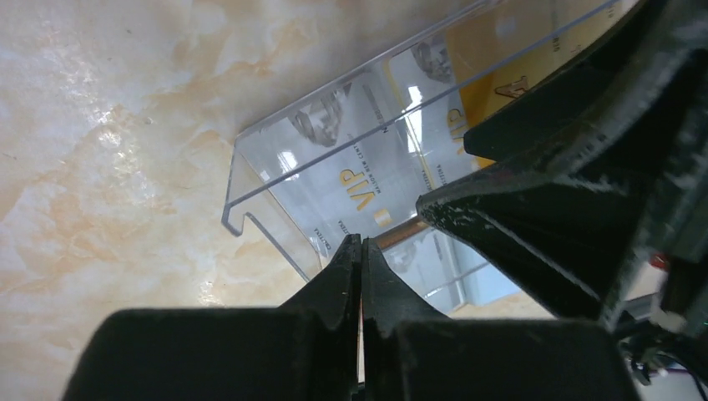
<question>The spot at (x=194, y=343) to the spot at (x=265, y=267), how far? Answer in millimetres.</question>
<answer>around 196 millimetres</answer>
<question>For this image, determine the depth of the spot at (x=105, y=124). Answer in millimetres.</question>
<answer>around 155 millimetres</answer>
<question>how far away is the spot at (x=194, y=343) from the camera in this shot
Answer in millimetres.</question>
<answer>around 31 millimetres</answer>
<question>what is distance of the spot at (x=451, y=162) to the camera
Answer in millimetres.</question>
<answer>around 199 millimetres</answer>
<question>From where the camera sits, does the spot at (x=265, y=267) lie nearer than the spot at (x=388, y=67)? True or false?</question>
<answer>false</answer>
